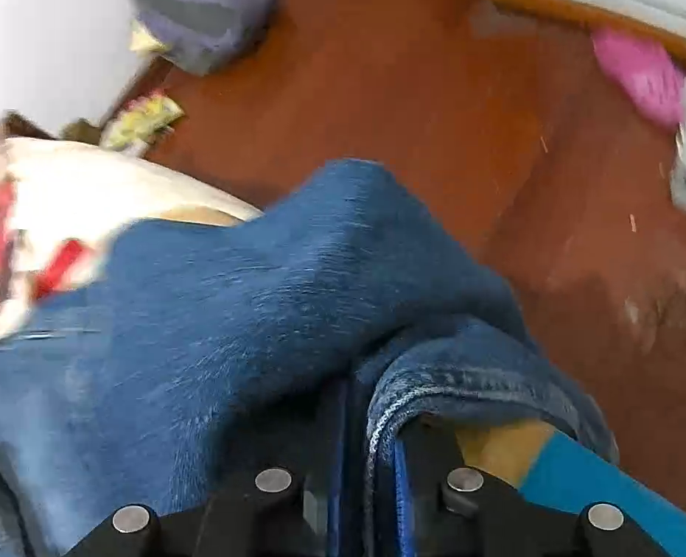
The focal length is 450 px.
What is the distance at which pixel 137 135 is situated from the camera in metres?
1.164

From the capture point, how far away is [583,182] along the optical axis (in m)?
0.613

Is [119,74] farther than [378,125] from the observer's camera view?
Yes

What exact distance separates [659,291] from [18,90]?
1548mm

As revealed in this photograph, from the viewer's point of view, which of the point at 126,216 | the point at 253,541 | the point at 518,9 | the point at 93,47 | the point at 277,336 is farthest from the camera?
the point at 93,47

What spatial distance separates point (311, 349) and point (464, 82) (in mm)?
804

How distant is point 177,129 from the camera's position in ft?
3.629

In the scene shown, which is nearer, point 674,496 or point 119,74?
point 674,496

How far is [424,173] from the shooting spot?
0.747 metres

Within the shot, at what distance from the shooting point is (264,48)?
42.29 inches

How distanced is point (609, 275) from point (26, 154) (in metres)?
0.791

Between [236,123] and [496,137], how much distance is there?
1.989ft

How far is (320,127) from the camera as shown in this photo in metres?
0.886

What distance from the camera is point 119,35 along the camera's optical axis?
111.4 centimetres

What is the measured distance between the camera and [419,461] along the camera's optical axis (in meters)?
0.082

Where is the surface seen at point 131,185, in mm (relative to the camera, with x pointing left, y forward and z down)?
(181, 350, -79)

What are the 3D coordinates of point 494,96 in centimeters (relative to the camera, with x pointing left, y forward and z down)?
(-26.9, 73.3, -32.7)

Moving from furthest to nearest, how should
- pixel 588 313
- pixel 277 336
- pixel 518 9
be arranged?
pixel 518 9, pixel 588 313, pixel 277 336

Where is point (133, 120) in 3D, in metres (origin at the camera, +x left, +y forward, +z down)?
(0.623, 1.179, -0.466)

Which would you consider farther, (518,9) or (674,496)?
(518,9)

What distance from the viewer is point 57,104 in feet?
3.548

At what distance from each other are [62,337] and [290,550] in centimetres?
16.6

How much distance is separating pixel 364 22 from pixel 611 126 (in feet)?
2.071
